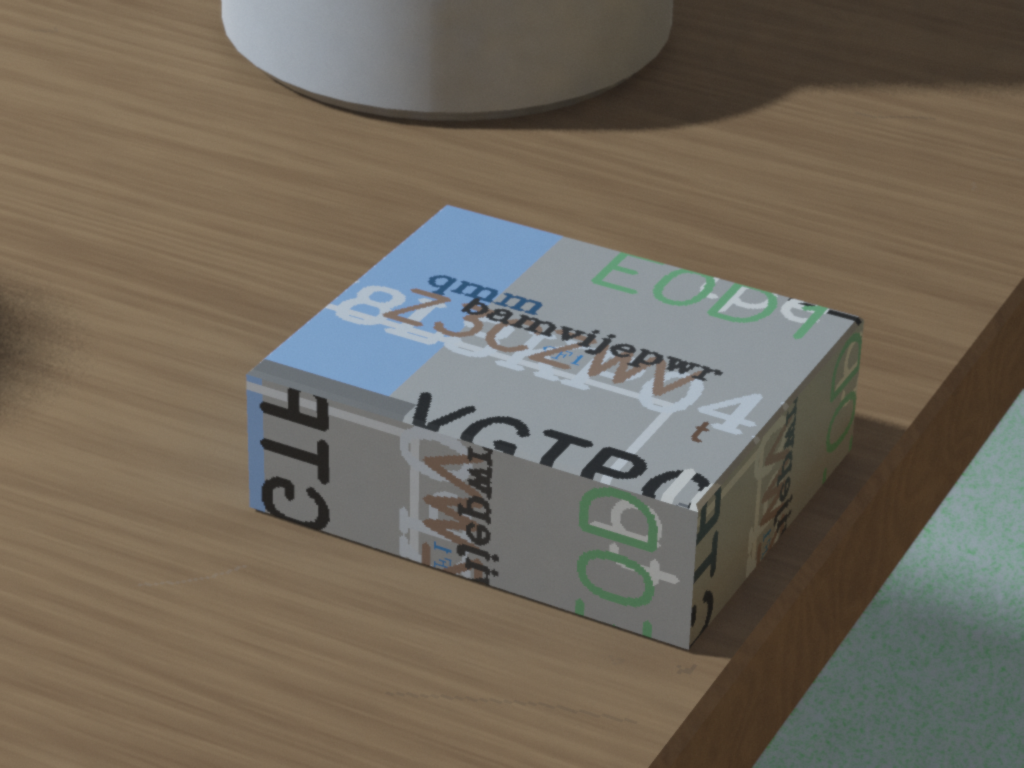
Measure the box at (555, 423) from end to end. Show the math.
Physical size ~ 9.8 cm
Edges: (277, 348), (813, 494)
Apparent size = sqrt((813 - 277)**2 + (494 - 348)**2) = 556 px
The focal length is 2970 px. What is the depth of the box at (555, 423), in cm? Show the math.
Distance = focal length * physical size / apparent size = 2970 * 9.8 / 556 = 52.3 cm
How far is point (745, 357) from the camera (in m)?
0.512
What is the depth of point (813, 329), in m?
0.521
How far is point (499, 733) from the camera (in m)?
0.468
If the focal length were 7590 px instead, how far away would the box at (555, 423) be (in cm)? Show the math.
Distance = focal length * physical size / apparent size = 7590 * 9.8 / 556 = 133.8 cm
